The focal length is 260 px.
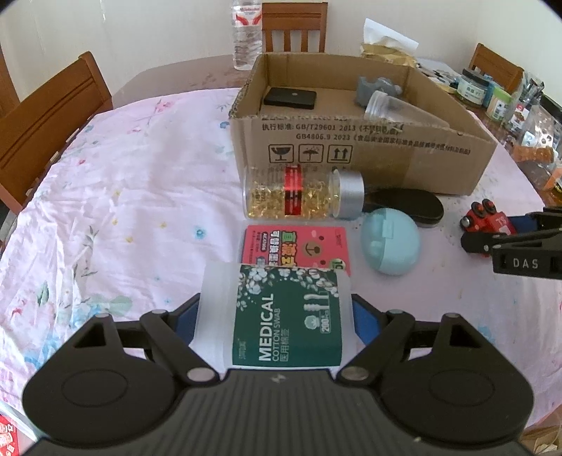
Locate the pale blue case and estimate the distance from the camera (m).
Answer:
(390, 242), 0.178 m

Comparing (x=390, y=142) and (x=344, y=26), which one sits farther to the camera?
(x=344, y=26)

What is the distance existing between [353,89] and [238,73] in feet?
0.795

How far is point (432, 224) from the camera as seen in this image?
0.701 ft

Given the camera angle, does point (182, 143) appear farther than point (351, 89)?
No

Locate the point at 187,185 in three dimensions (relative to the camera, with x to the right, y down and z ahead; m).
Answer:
(-0.090, -0.051, 0.246)

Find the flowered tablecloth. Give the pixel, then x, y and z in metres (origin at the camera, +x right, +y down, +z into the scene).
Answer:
(123,210), at (-0.153, -0.025, 0.225)

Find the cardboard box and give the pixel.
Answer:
[386,154]

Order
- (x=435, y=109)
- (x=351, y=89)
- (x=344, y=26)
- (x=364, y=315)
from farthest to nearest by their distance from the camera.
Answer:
(x=344, y=26) → (x=351, y=89) → (x=435, y=109) → (x=364, y=315)

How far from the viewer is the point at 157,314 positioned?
0.095m

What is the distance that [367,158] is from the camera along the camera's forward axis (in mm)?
203

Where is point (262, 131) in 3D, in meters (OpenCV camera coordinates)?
(-0.012, -0.079, 0.187)

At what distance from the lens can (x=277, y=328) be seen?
0.121 m

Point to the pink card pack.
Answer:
(295, 247)

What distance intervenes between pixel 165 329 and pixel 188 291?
10.3cm

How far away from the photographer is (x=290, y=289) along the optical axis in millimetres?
133

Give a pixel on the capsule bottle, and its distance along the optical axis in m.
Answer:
(302, 193), 0.185 m

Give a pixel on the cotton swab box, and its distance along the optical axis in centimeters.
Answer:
(277, 316), 12.4 centimeters

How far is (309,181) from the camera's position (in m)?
0.187

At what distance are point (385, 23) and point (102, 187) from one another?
1.420 metres

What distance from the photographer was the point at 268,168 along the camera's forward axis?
21.6 cm

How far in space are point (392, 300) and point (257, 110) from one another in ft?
0.840

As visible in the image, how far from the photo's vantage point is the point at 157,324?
0.084 metres
